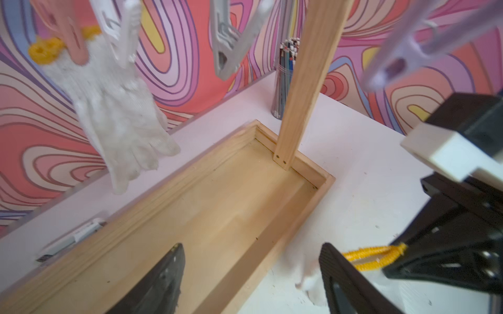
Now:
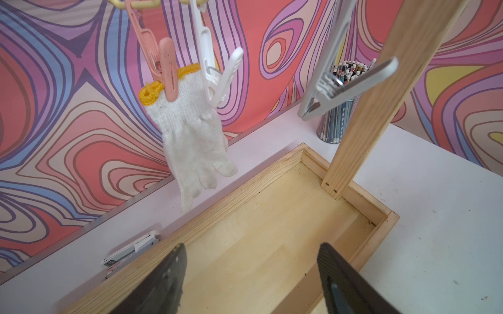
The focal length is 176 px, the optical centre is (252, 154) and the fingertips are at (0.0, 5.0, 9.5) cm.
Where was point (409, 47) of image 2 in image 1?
[325, 15]
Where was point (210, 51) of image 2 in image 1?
[108, 1]
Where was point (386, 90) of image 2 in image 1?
[312, 59]
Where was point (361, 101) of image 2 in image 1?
[295, 72]
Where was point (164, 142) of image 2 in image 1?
[77, 112]
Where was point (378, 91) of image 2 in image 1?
[307, 61]
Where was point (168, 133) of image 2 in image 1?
[81, 101]
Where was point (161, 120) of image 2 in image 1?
[68, 85]
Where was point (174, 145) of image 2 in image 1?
[93, 117]
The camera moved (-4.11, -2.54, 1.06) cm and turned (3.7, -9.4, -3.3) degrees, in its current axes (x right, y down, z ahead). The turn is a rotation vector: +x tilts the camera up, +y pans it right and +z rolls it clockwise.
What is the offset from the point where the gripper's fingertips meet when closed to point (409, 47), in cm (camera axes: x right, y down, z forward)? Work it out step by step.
Match in image 1: (325, 15)
Lens distortion: small
With the camera's turn undone = (325, 15) rotated by (-3.7, 9.4, 3.3) degrees = (365, 27)
Disparity in x = 365 - 409 = -44 px
Pixels from centre = 365 - 252 = 113 px
Depth = (focal length * move right - pixels from centre * move ahead) / disparity = (176 * (-4.11) - 113 * 1.06) / (-44) = (-723.36 - 119.78) / (-44) = -843.14 / (-44) = 19.2 cm
Right of the camera: about 17.2 cm
Down from the camera: about -11.0 cm
Offset = (right, down, depth) - fingertips = (17.2, -11.0, 19.2) - (0.0, 5.0, 9.5) = (17.2, -16.0, 9.7) cm
Is that point where the fingertips would close? no
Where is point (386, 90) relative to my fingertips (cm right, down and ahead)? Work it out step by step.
Match in image 1: (312, 59)
Lens distortion: small
With the camera's turn undone = (312, 59) rotated by (-3.7, 9.4, 3.3) degrees = (349, 71)
Disparity in x = 349 - 386 = -37 px
Pixels from centre = 349 - 252 = 97 px
Depth = (focal length * move right - pixels from centre * move ahead) / disparity = (176 * (-4.11) - 97 * 1.06) / (-37) = (-723.36 - 102.82) / (-37) = -826.18 / (-37) = 22.3 cm
Right of the camera: about 17.0 cm
Down from the camera: about -7.6 cm
Offset = (right, down, depth) - fingertips = (17.0, -7.6, 22.3) - (0.0, 5.0, 9.5) = (17.0, -12.6, 12.8) cm
Is that point where the fingertips would close? no
